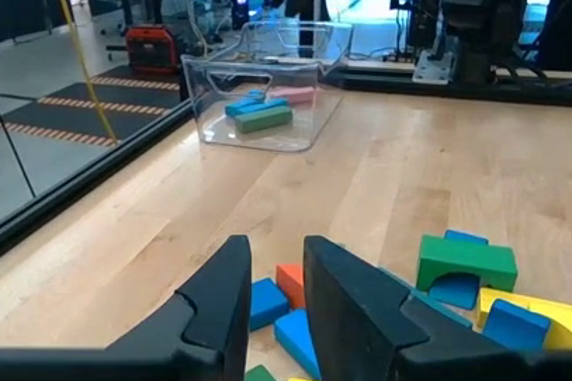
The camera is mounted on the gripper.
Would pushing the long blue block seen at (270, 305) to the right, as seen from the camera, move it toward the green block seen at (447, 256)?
Yes.

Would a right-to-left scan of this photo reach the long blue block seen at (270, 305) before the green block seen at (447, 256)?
No.

